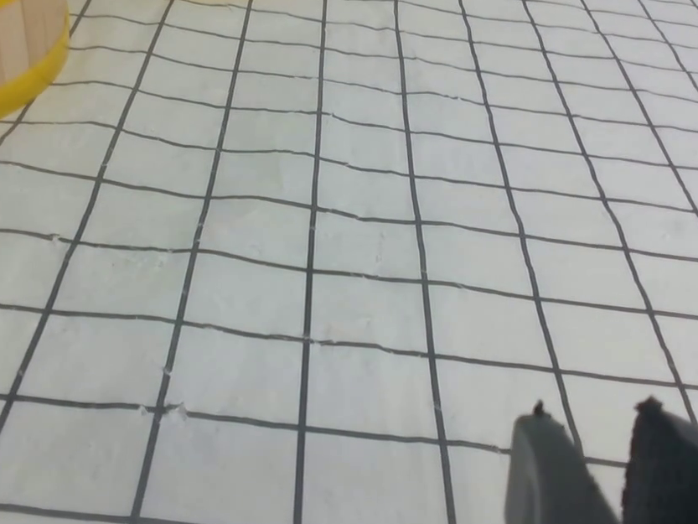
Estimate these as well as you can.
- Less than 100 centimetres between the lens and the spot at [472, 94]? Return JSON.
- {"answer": true}
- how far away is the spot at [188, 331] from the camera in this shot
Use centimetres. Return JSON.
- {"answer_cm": 28.4}
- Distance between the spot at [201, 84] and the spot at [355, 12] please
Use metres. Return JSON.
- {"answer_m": 0.154}
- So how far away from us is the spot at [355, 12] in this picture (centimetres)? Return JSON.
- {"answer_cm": 52.9}
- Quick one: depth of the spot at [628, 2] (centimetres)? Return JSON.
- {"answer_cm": 61.8}
